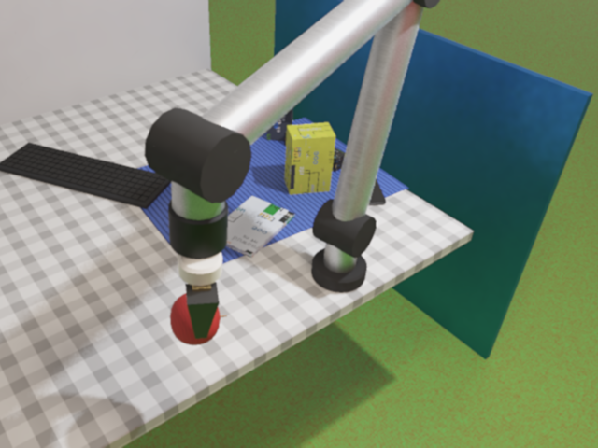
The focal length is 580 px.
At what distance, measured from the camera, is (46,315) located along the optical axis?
1.053 metres

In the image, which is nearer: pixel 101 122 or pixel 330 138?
pixel 330 138

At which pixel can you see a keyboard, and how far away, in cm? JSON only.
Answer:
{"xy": [85, 175], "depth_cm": 139.5}

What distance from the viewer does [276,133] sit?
5.197ft

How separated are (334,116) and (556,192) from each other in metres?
1.229

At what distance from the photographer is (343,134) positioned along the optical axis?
2015 millimetres

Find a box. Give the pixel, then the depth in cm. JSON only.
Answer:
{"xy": [308, 158], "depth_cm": 134.5}

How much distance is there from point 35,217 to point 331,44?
33.55 inches

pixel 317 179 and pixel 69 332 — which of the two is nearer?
pixel 69 332

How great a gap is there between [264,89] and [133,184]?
76.8cm

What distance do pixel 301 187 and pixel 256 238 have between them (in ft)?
0.689

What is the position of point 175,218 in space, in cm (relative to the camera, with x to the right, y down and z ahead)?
(-14.7, -0.6, 68.5)

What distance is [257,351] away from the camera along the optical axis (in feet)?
3.345

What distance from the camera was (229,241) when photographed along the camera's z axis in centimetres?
123.5

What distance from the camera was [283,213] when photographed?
132.3 cm

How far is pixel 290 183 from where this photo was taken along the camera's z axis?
54.31 inches

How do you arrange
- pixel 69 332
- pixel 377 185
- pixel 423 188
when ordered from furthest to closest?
pixel 423 188, pixel 377 185, pixel 69 332

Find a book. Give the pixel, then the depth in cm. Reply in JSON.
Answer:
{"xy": [255, 225], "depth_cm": 128.3}

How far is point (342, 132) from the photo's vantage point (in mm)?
2014

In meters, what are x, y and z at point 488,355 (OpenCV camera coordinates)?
(0.594, 0.413, 1.876)
